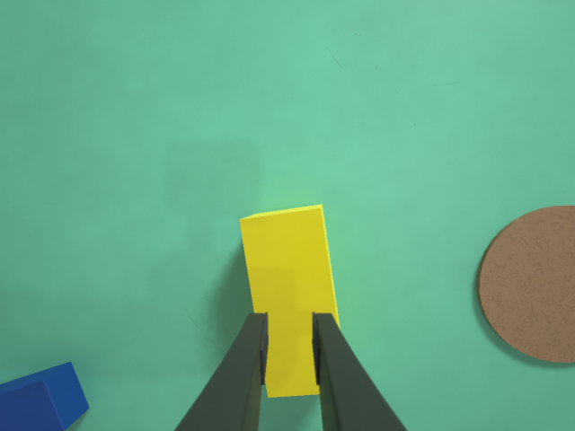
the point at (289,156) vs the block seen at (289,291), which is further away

point at (289,156)

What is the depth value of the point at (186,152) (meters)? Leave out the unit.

0.218

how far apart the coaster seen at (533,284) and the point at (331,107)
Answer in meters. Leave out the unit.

0.161

